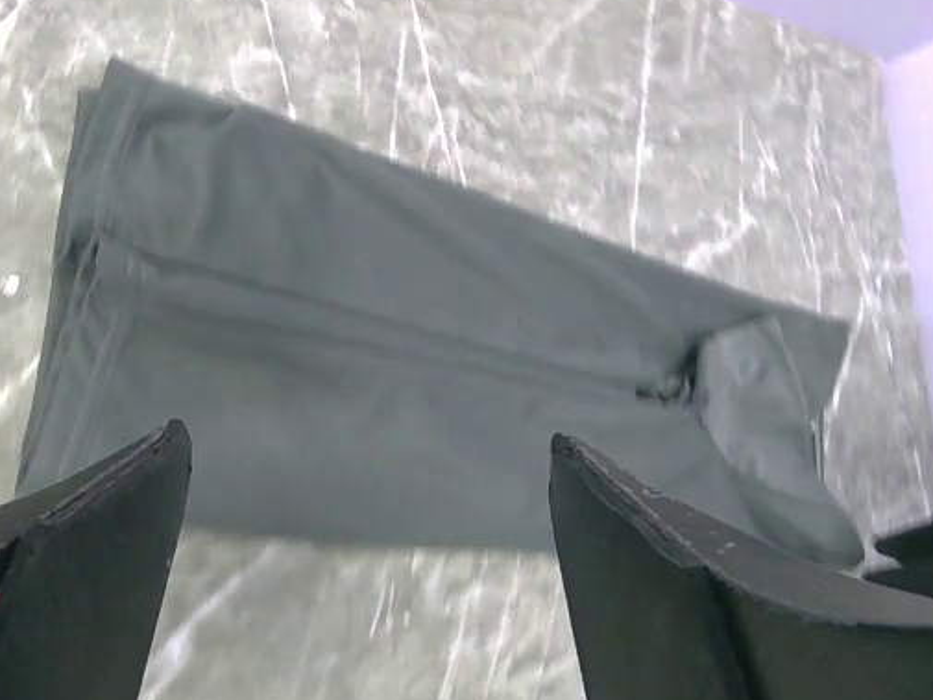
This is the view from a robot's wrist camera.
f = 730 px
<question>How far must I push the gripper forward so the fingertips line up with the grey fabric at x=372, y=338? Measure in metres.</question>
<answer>Roughly 0.179 metres.</answer>
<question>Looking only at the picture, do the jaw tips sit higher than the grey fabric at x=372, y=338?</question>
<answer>No.</answer>
